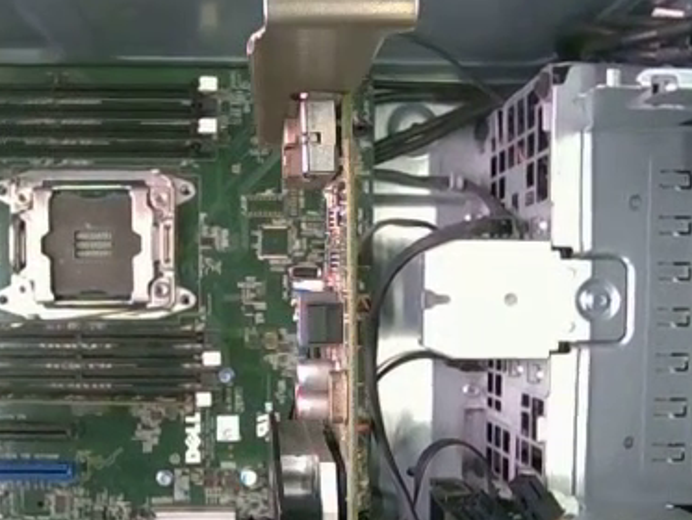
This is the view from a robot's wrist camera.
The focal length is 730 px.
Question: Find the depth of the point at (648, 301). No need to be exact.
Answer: About 12 inches

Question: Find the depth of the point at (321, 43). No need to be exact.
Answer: About 5 inches

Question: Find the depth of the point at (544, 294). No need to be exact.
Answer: About 12 inches

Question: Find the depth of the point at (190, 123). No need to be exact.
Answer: About 15 inches

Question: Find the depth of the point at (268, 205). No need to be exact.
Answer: About 15 inches

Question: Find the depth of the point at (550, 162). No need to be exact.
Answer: About 13 inches

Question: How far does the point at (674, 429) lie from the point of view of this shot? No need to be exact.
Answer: About 12 inches

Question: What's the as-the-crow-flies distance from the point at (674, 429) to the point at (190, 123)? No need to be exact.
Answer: About 10 inches

